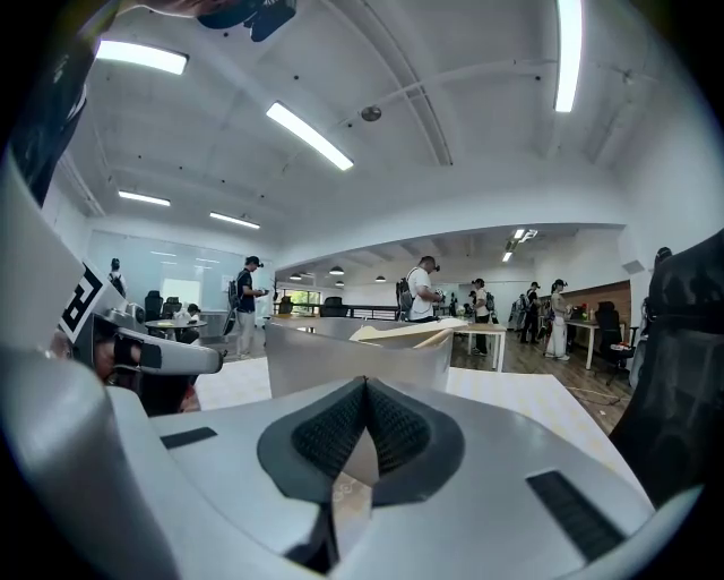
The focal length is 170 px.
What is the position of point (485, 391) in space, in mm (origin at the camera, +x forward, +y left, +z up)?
(468, -417, -335)

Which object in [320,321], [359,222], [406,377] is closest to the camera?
[406,377]

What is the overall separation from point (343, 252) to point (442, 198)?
244.6cm

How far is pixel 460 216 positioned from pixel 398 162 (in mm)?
1623

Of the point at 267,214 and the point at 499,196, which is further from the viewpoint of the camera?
the point at 267,214

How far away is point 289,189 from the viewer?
3.763 metres

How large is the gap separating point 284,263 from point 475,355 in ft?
19.906

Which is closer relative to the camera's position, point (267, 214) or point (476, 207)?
point (476, 207)

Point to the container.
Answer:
(363,350)

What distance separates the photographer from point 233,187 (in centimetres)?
336.6

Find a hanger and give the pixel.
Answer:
(407, 330)

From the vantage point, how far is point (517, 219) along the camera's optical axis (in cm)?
195.4

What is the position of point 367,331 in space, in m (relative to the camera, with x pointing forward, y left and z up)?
(0.403, -0.006, -0.090)

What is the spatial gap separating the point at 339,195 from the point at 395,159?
5.821ft

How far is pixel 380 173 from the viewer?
10.490ft

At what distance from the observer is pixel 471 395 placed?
0.455m

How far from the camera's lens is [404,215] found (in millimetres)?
3109

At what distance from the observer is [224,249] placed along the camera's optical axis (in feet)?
14.358

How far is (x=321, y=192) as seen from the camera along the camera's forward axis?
390.9 centimetres
